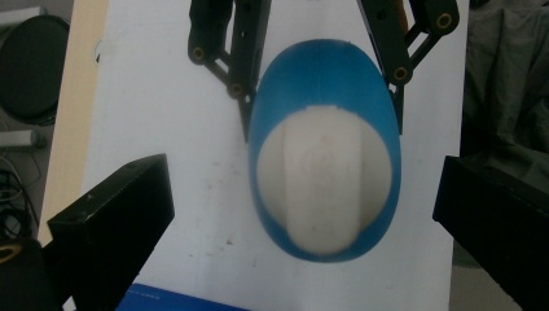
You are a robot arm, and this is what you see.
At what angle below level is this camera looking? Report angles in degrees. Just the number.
76
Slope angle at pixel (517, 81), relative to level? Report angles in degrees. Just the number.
10
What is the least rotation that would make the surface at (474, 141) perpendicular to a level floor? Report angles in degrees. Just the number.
44
